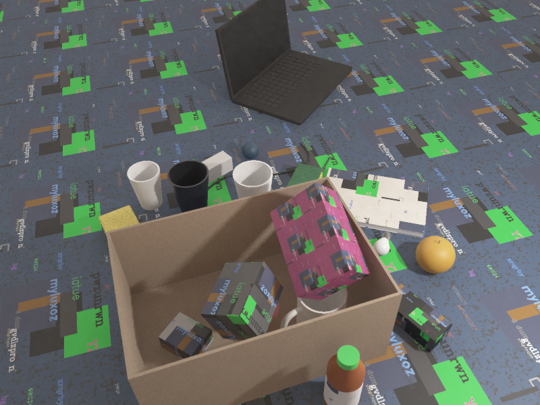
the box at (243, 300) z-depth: 0.724 m
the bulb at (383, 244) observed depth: 0.953 m
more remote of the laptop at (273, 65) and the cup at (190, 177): the laptop
